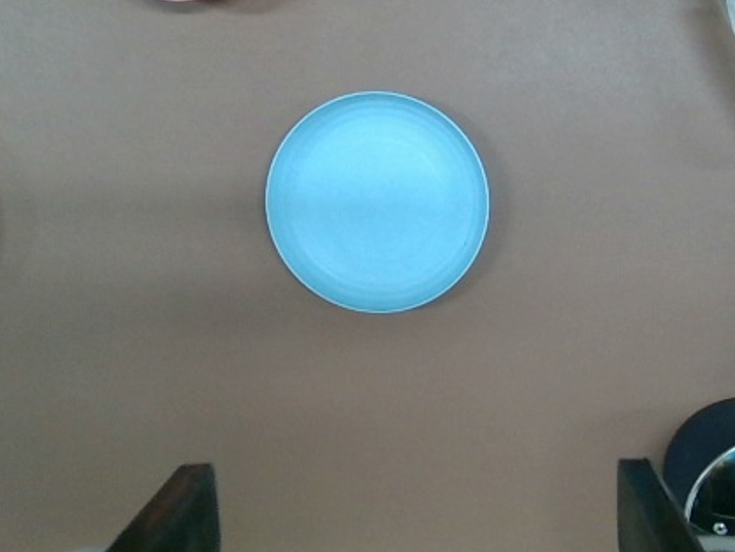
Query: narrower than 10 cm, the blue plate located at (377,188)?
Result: no
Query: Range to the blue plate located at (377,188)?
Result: 62.6 cm
